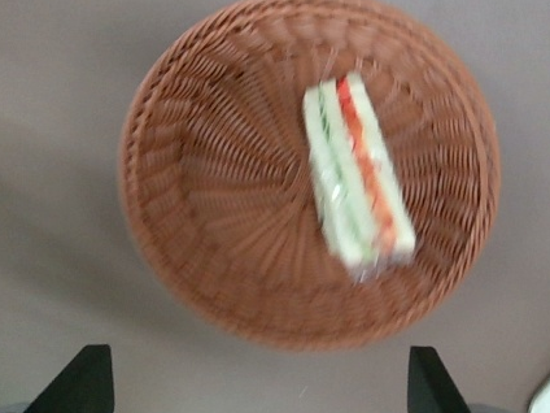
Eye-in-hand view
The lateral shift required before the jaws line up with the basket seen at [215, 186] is 6.1 centimeters left.
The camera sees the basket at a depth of 43.9 centimeters.
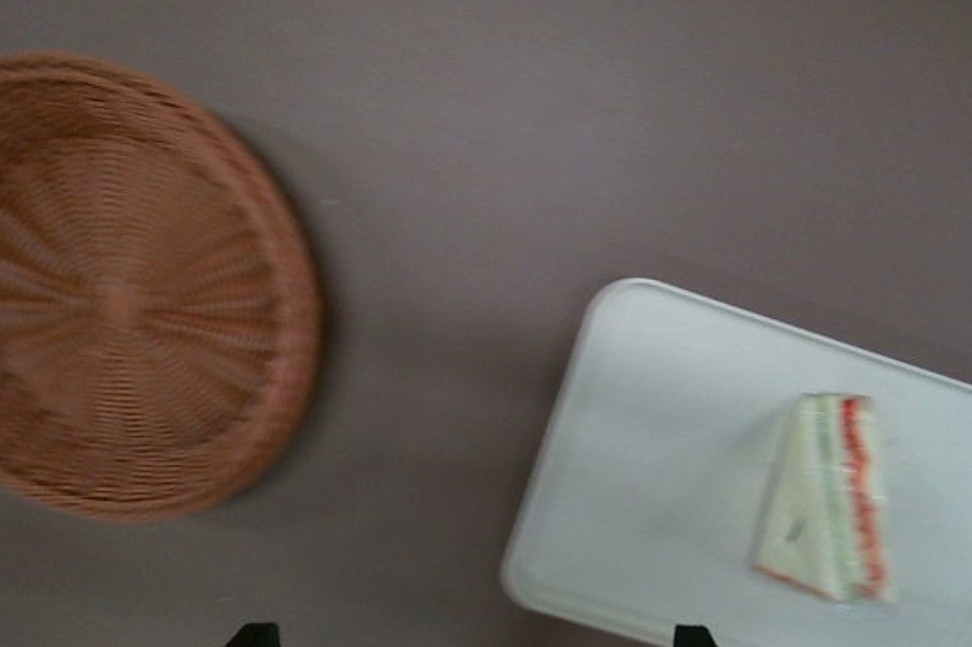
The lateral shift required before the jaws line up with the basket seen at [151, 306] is 24.9 centimeters left.
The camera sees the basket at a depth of 45.8 centimeters.
